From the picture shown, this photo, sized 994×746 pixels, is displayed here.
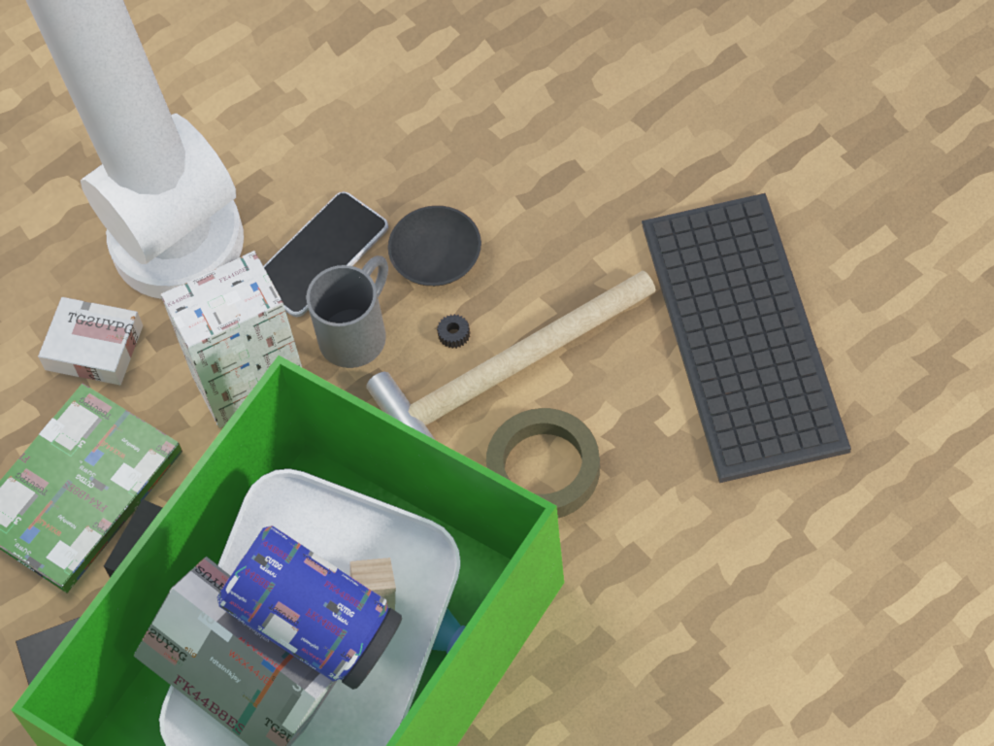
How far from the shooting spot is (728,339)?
224.3 centimetres

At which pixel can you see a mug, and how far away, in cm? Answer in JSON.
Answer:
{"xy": [348, 313], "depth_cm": 230.1}

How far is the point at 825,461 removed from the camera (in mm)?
2191

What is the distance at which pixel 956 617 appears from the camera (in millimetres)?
2106

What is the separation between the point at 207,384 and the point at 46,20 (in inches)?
14.90

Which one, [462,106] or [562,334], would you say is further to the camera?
[462,106]

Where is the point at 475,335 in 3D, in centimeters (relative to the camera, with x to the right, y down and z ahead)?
(-2.2, -3.7, 228.4)

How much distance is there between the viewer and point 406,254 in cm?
232.7

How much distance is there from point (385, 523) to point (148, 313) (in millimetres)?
392

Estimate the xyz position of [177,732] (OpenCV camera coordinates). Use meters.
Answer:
(-0.285, 0.321, 2.036)

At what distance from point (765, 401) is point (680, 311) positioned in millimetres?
129

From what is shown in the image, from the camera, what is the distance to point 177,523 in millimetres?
2050

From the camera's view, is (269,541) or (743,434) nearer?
(269,541)

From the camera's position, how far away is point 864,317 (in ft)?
7.428

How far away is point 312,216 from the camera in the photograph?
2365 mm

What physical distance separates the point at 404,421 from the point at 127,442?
273mm

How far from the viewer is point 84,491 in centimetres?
220.8

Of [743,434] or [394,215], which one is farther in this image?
[394,215]
